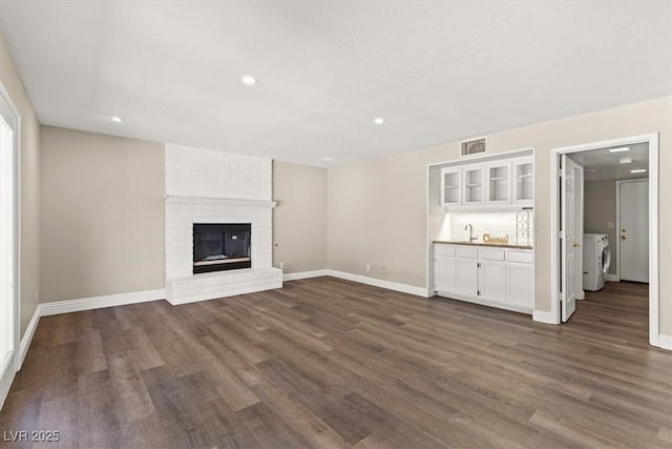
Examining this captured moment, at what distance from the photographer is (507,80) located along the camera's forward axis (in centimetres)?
273

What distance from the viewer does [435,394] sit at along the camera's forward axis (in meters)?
2.27

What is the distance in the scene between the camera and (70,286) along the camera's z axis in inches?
171

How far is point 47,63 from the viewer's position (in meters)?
2.51

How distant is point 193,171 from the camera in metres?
5.38

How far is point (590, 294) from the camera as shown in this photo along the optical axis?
5.37m

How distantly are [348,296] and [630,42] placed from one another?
4410 millimetres

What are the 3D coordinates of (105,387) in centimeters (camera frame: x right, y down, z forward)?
(-177, 125, 237)

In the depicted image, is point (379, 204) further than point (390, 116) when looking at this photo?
Yes

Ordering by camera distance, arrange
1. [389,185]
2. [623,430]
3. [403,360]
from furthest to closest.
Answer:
[389,185], [403,360], [623,430]

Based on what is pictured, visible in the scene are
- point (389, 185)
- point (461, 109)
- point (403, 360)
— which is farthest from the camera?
point (389, 185)

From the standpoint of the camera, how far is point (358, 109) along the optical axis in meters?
3.51

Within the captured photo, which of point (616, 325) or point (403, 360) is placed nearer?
point (403, 360)

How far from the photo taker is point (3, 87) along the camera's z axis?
214 centimetres

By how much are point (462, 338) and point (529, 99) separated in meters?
2.59

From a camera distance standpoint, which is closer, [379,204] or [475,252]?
[475,252]

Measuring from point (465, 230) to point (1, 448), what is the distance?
5762mm

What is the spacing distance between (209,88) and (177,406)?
268cm

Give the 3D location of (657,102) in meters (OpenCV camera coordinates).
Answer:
(3.24, -1.23, 3.11)

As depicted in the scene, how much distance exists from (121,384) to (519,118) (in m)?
4.81

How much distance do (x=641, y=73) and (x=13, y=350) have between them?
222 inches

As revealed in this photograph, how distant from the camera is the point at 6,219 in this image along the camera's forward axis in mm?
2604

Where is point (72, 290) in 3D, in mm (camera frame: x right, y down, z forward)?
(-3706, 932, 4355)
